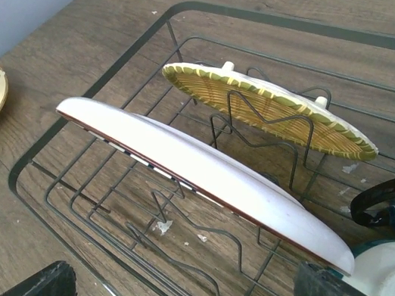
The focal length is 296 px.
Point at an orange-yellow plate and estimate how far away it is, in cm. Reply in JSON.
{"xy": [272, 109], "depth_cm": 24.4}
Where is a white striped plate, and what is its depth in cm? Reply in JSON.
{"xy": [204, 173], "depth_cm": 10.7}
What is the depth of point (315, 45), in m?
0.388
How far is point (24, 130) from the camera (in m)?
0.435
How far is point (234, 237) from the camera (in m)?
0.281
